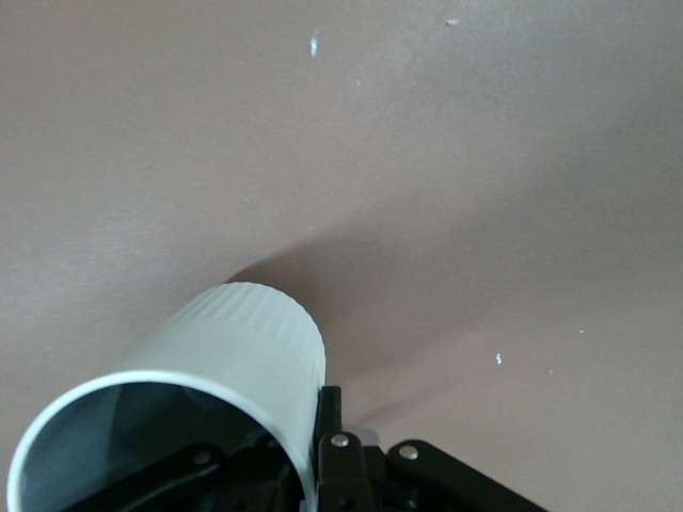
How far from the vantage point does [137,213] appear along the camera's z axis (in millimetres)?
197

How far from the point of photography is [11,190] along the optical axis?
192 mm

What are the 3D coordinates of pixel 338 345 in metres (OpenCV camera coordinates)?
(-0.003, 0.045, 0.214)

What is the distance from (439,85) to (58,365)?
23.5cm

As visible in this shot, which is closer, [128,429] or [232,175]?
[128,429]

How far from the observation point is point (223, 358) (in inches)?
4.76

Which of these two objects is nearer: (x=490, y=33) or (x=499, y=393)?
(x=490, y=33)

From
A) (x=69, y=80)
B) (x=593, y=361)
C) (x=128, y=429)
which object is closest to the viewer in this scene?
(x=128, y=429)

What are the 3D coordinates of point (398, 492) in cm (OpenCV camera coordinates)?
(1.4, 6.1, 10.6)

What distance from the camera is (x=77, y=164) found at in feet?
0.626

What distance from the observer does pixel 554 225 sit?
0.204m

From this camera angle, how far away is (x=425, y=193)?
19.9 centimetres

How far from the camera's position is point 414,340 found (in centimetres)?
21.5

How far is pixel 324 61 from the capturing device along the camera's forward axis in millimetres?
185

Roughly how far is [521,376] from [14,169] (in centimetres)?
27.2

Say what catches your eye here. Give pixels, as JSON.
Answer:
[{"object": "cup", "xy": [213, 395]}]

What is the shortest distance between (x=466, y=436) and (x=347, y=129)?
0.578 feet

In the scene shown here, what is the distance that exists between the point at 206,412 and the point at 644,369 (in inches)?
8.97
